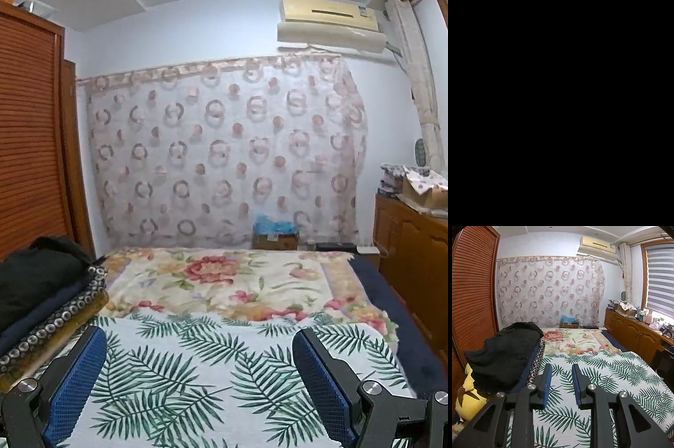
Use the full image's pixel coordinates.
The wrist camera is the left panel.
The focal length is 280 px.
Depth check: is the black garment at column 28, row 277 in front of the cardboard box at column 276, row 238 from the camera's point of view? Yes.
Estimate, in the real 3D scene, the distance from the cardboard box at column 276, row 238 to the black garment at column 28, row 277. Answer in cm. About 172.1 centimeters, straight-line.
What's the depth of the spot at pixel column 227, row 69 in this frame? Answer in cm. Maybe 189.4 centimeters.
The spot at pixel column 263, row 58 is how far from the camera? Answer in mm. I'd say 1842 millimeters.
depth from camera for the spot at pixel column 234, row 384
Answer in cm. The depth is 31.0 centimeters.
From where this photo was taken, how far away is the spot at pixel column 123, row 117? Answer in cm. The depth is 203.3 centimeters.
